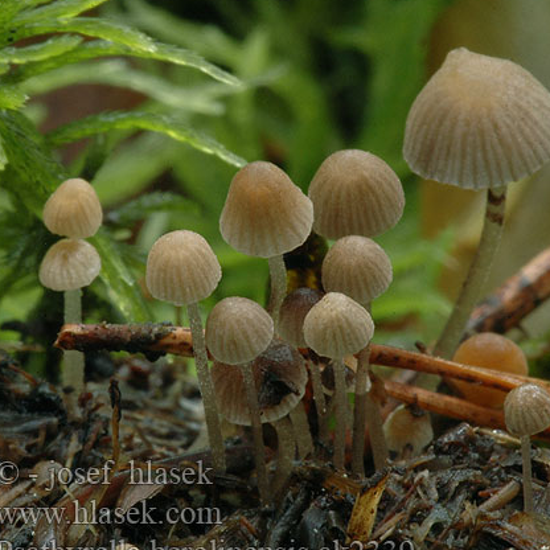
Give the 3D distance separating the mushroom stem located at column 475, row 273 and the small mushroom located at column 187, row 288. Approximately 40 mm.
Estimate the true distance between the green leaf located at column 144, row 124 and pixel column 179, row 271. Approximately 42 mm.
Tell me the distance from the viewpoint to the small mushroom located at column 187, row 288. Approximately 125 mm.
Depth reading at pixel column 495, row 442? Approximately 142 mm.
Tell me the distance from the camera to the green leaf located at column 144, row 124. Approximately 162 mm.
